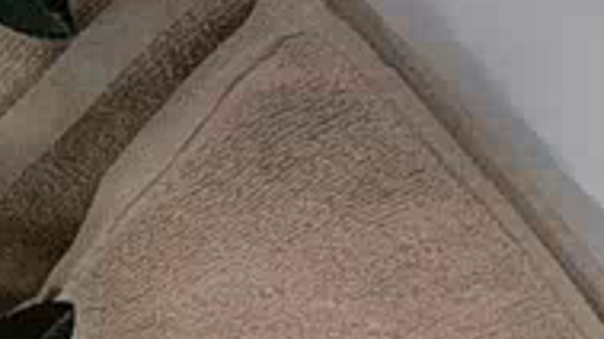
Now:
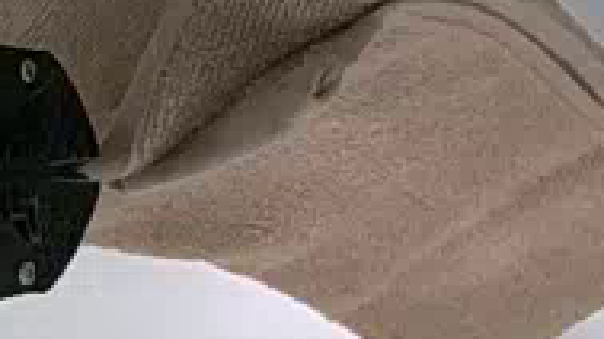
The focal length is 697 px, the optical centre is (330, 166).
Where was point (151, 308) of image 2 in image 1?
out of view
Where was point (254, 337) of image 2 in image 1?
out of view
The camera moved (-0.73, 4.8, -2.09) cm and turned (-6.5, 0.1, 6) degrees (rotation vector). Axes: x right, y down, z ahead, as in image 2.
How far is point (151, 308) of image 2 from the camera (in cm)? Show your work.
Same point in image 1: out of view, so can't triangulate
Depth: about 36.0 cm
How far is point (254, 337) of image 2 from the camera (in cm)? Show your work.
Same point in image 1: out of view, so can't triangulate
Depth: about 38.3 cm
